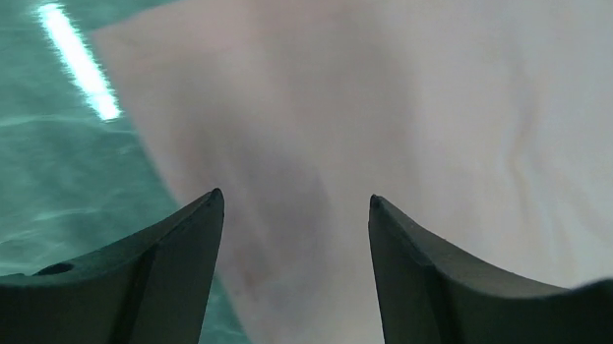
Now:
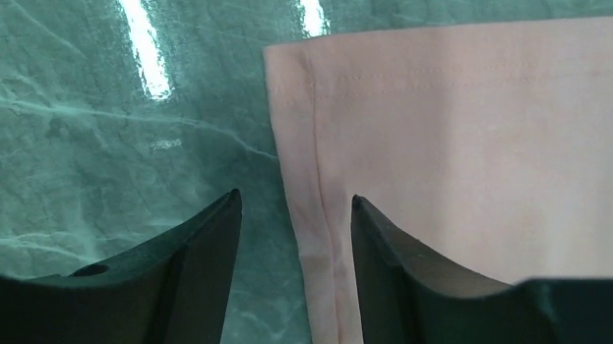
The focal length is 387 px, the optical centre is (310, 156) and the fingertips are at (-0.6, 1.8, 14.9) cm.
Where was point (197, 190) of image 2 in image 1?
[72, 178]
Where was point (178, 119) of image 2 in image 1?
[30, 118]
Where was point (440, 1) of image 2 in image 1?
out of view
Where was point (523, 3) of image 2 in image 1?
out of view
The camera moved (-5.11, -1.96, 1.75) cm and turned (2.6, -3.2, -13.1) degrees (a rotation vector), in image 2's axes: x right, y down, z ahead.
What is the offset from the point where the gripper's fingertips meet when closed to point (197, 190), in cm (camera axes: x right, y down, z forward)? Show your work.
Match in image 1: (72, 178)
Lens distortion: small
Without the rotation = (72, 178) rotated by (-2.6, 3.2, 13.1) degrees = (100, 144)
Shift in x = 100 - 197 = -97 px
Pixels from centre = 100 - 310 = -210 px
Depth = (focal length * move right - pixels from centre * move ahead) / shift = (387 * (-5.11) - (-210) * 1.75) / (-97) = (-1977.57 - (-367.5)) / (-97) = -1610.07 / (-97) = 16.6 cm
Right of the camera = (x - centre x) * depth / focal length = (197 - 310) * 16.6 / 387 = -4.8 cm
Down from the camera = (y - centre y) * depth / focal length = (190 - 156) * 16.6 / 387 = 1.5 cm
Offset = (right, down, depth) - fingertips = (-4.8, 1.5, 16.6) - (-0.6, 1.8, 14.9) = (-4.2, -0.3, 1.7) cm
Between the fingers? maybe
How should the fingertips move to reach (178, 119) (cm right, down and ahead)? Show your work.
Match in image 1: (30, 118)
Lens distortion: small
Without the rotation = (30, 118) rotated by (-2.6, 3.2, 13.1) degrees = (76, 79)
Shift in x = 76 - 178 = -102 px
Pixels from centre = 76 - 310 = -234 px
Depth = (focal length * move right - pixels from centre * move ahead) / shift = (387 * (-5.11) - (-234) * 1.75) / (-102) = (-1977.57 - (-409.5)) / (-102) = -1568.07 / (-102) = 15.4 cm
Right of the camera = (x - centre x) * depth / focal length = (178 - 310) * 15.4 / 387 = -5.3 cm
Down from the camera = (y - centre y) * depth / focal length = (119 - 156) * 15.4 / 387 = -1.5 cm
Offset = (right, down, depth) - fingertips = (-5.3, -1.5, 15.4) - (-0.6, 1.8, 14.9) = (-4.7, -3.3, 0.5) cm
Between the fingers? no
